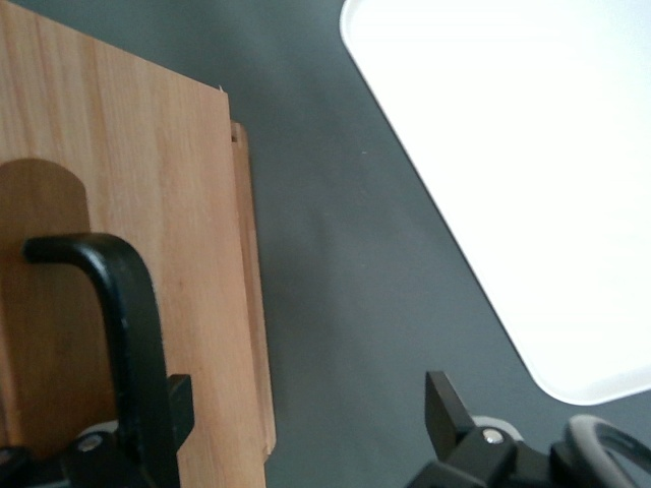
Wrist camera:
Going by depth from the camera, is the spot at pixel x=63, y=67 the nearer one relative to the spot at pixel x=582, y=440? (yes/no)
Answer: no
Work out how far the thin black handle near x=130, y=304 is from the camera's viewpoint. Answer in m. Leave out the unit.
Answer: 0.097
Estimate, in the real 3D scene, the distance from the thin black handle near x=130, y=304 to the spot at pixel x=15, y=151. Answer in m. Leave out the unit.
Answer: 0.061
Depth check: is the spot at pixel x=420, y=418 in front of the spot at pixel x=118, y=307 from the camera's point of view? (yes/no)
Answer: no
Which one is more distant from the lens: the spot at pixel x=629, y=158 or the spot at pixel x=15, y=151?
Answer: spot at pixel x=629, y=158
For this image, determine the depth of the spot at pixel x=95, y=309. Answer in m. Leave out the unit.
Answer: 0.132
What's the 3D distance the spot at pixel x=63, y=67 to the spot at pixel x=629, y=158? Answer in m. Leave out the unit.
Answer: 0.341
